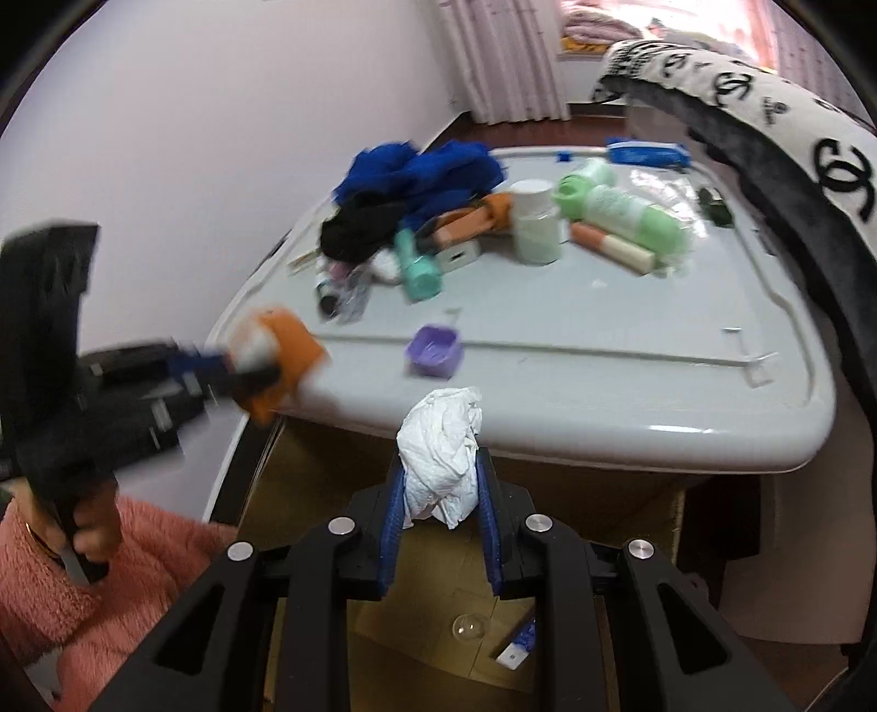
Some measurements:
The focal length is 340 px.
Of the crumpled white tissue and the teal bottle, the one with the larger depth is the teal bottle.
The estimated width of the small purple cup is 40 mm.
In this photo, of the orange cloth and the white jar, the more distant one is the white jar.
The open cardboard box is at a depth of 436 mm.
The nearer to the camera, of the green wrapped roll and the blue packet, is the green wrapped roll.
